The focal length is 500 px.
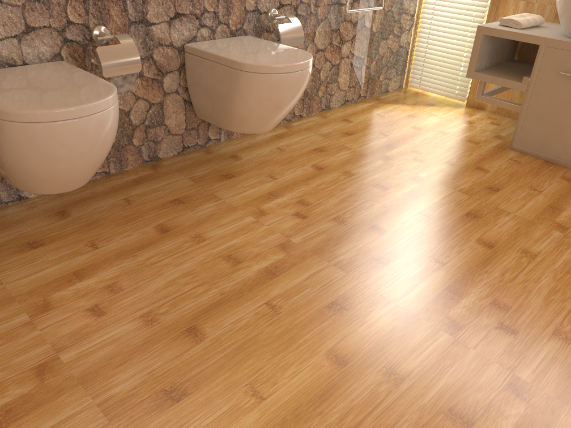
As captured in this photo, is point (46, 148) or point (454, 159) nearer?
point (46, 148)

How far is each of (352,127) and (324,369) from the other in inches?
70.4

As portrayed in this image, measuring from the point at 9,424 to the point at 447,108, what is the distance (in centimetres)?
288

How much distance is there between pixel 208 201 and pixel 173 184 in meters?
0.21

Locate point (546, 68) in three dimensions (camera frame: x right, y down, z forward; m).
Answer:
(1.24, -0.70, 2.40)

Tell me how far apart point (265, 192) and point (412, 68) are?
6.22ft

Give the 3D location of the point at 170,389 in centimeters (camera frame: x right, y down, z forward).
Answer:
(-28, 42, 121)

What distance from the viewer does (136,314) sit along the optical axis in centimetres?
143

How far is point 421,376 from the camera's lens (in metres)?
1.28

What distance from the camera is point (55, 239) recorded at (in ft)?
5.68

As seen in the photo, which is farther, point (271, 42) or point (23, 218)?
point (271, 42)

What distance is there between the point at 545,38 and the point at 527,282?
134 centimetres

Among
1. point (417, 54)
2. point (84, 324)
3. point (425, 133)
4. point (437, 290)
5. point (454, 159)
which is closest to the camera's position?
point (84, 324)

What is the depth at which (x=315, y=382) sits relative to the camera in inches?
49.1

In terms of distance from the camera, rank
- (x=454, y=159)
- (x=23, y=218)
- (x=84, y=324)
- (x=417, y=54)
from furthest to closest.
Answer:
(x=417, y=54) > (x=454, y=159) > (x=23, y=218) > (x=84, y=324)

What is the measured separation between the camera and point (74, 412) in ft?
3.74

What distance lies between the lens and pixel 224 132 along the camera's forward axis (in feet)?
8.18

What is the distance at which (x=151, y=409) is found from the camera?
1.16m

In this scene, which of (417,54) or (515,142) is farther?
(417,54)

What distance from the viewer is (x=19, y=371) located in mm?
1234

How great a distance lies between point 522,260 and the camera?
1.76m

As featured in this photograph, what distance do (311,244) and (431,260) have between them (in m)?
0.42

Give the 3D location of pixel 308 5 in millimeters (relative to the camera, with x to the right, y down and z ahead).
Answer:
(117, -1062, 2557)
